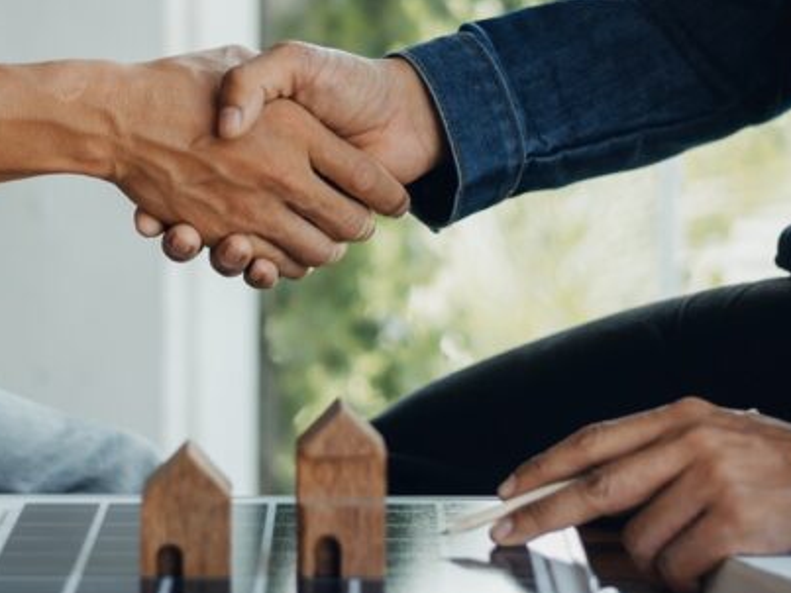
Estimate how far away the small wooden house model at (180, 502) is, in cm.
119.9
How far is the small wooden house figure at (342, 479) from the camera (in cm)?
121.4
